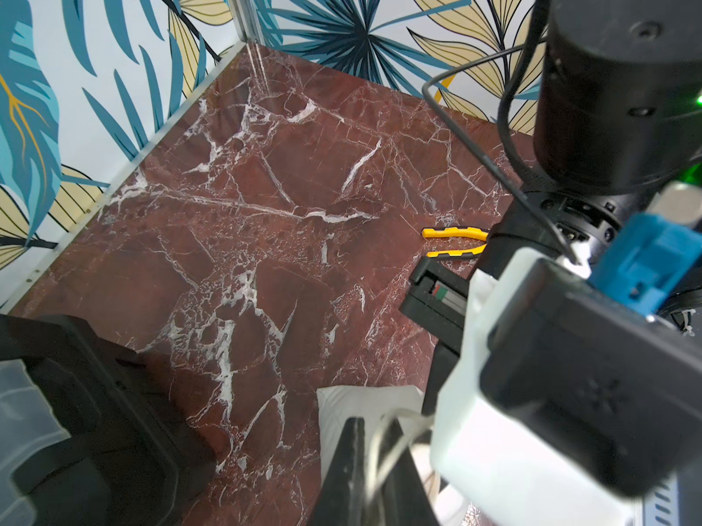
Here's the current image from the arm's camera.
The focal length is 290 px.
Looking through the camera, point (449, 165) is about 19.9 inches away.
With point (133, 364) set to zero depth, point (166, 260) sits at 3.3 inches.
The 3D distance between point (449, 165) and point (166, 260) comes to 18.4 inches.
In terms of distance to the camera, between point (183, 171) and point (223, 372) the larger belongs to point (183, 171).
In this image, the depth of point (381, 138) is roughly 20.9 inches.
